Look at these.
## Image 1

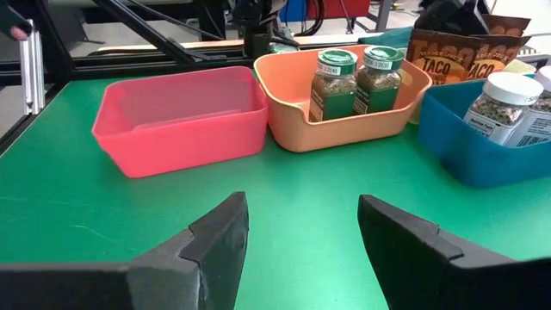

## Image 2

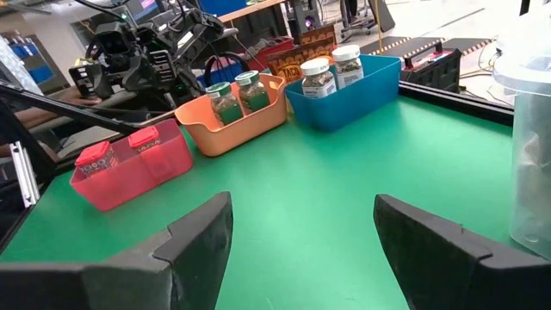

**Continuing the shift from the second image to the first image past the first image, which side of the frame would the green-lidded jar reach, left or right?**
right

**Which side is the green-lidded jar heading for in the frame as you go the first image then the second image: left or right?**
left

